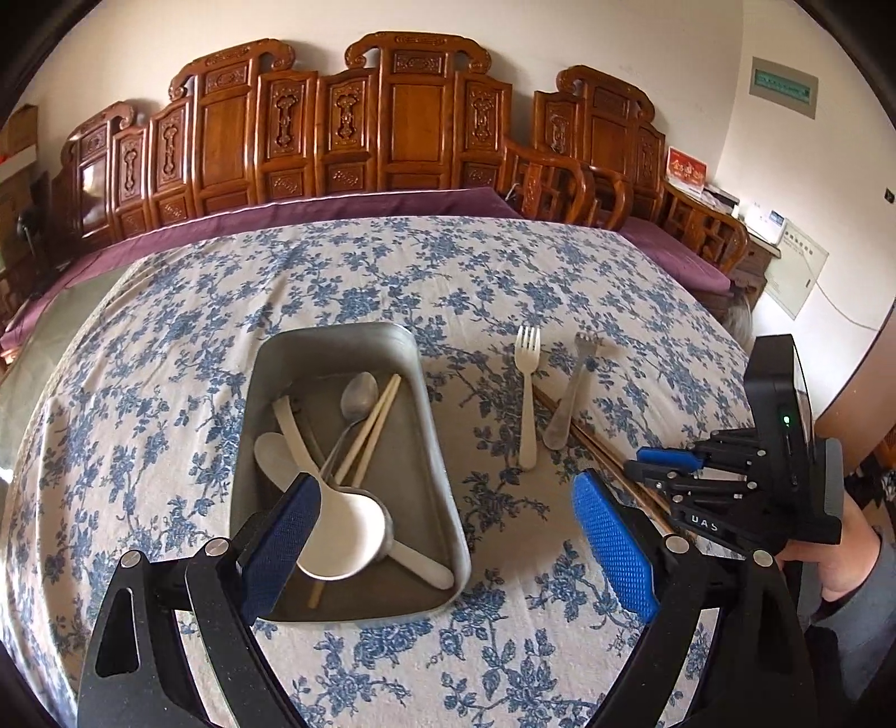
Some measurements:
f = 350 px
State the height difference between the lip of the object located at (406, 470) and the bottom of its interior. 5.0cm
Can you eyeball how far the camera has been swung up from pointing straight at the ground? 47 deg
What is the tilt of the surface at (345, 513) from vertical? 75 deg
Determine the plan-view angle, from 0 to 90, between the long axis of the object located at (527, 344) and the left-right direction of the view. 79 deg
